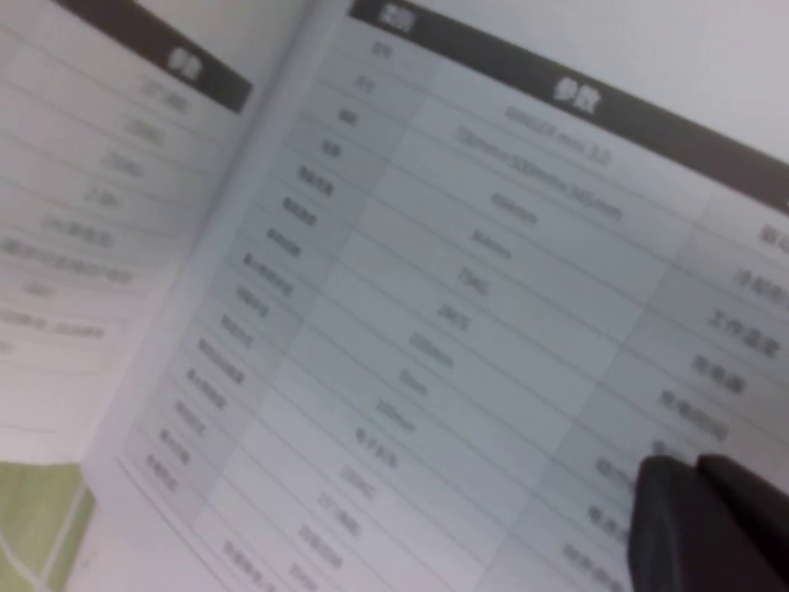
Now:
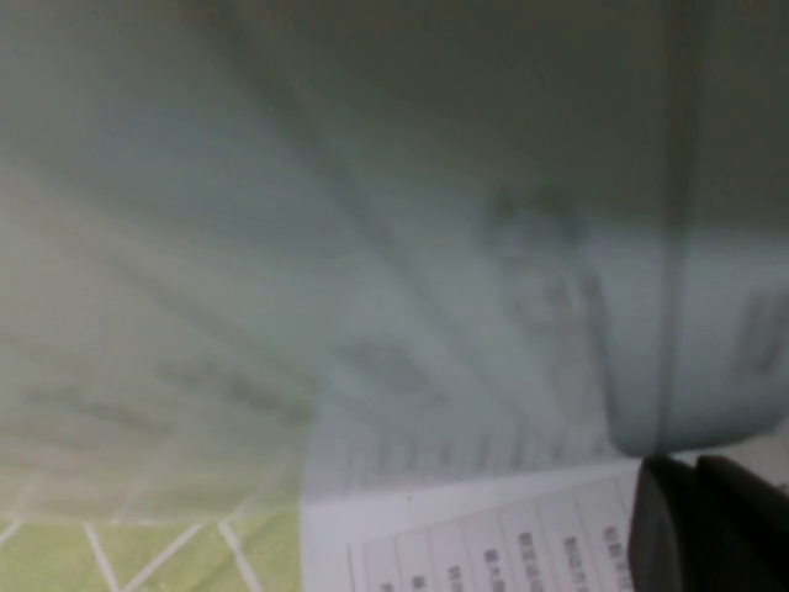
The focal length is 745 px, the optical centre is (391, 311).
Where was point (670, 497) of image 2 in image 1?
on the gripper
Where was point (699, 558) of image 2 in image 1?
on the gripper
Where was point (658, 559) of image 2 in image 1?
on the gripper
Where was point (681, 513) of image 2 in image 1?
on the gripper
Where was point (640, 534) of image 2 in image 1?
on the gripper
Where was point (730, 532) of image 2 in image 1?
on the gripper
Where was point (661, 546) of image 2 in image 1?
on the gripper
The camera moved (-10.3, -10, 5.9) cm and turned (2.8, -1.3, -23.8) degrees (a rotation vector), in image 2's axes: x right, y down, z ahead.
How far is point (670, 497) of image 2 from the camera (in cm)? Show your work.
Match in image 1: it moves with the camera, so can't triangulate
Depth by eye ≈ 10.1 cm
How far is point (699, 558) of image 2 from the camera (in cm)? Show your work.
Match in image 1: it moves with the camera, so can't triangulate
Depth by eye ≈ 8.7 cm
